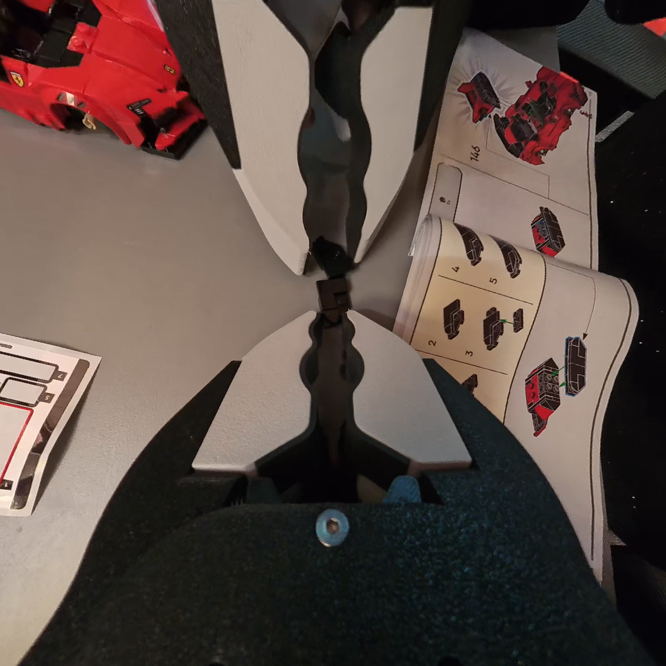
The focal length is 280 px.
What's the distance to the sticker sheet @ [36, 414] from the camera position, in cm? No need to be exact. 12
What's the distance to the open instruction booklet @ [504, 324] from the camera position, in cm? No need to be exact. 15
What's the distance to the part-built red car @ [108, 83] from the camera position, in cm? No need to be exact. 12
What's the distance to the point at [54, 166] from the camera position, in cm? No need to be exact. 14
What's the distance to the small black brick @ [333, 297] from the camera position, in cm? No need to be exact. 15
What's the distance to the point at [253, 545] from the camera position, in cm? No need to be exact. 5
